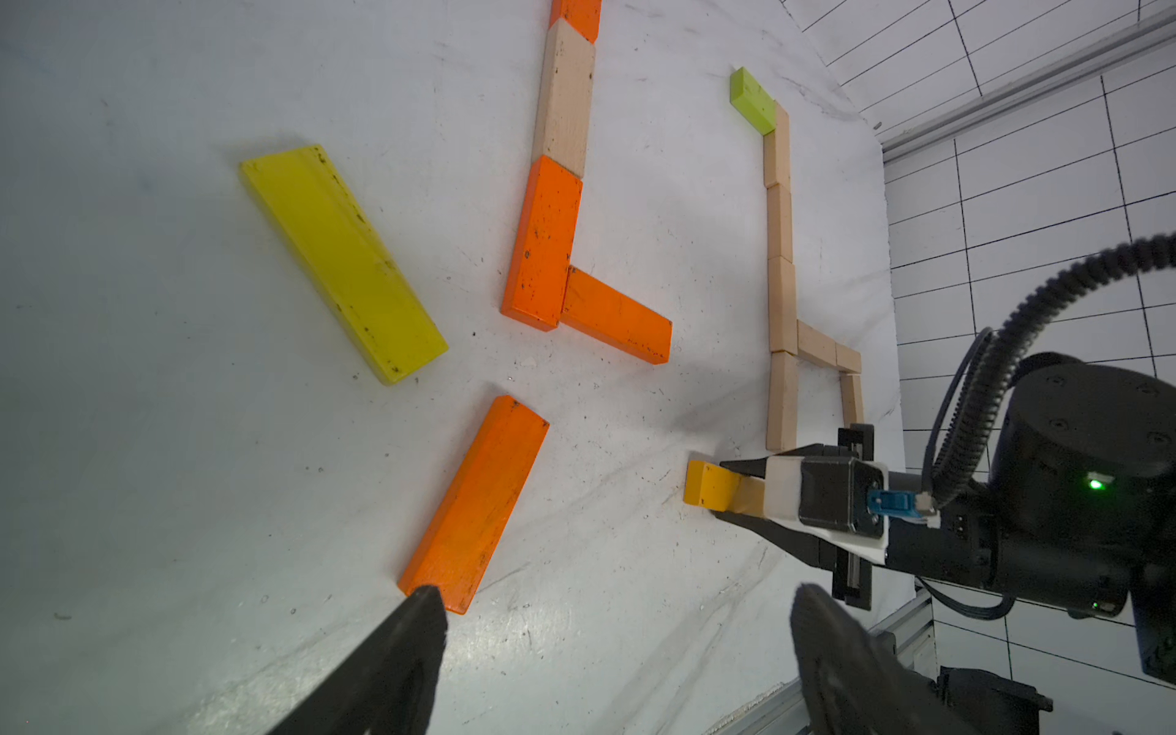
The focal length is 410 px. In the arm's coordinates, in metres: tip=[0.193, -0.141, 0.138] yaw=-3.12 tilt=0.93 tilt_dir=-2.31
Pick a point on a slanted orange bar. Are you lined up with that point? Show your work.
Slanted orange bar: pixel (451, 560)
Going straight down, the gripper lands at: (430, 527)
Offset right in the image ≈ 0.008 m
Offset up in the image ≈ -0.013 m
Image right, in the arm's axes = (cos(yaw), sin(yaw)) = (cos(-3.12), sin(-3.12)) = (-1.000, -0.022)
Image up, in the arm's axes = (-sin(yaw), cos(yaw)) = (0.022, -1.000)
Move = offset right * image right + offset up * image up = 0.008 * (-1.000, -0.022) + (-0.013) * (0.022, -1.000) = (-0.008, 0.013) m
Target = tip + move = (0.193, -0.141) + (-0.008, 0.013) = (0.185, -0.128) m
Length of the move = sqrt((-0.008)^2 + 0.013^2) = 0.015 m
Lined up (within 0.02 m)? 0.015 < 0.02, so yes
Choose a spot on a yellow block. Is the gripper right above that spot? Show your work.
Yellow block: pixel (296, 182)
Going straight down, the gripper lands at: (430, 527)
Offset right in the image ≈ -0.057 m
Offset up in the image ≈ 0.122 m
Image right, in the arm's axes = (cos(yaw), sin(yaw)) = (cos(-3.12), sin(-3.12)) = (-1.000, -0.022)
Image up, in the arm's axes = (-sin(yaw), cos(yaw)) = (0.022, -1.000)
Move = offset right * image right + offset up * image up = -0.057 * (-1.000, -0.022) + 0.122 * (0.022, -1.000) = (0.060, -0.121) m
Target = tip + move = (0.193, -0.141) + (0.060, -0.121) = (0.253, -0.262) m
Length of the move = sqrt(0.060^2 + (-0.121)^2) = 0.135 m
Lined up (within 0.02 m)? 0.135 >= 0.02, so no
